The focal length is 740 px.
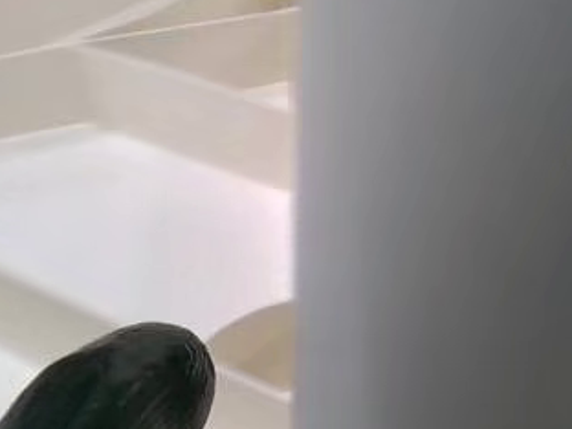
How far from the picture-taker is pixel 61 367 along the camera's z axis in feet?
0.27

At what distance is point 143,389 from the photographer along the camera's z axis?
0.253 ft

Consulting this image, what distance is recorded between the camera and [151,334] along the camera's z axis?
89mm

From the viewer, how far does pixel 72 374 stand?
7.8 centimetres

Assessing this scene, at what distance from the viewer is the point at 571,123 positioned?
0.124 ft

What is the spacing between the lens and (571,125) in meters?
0.04
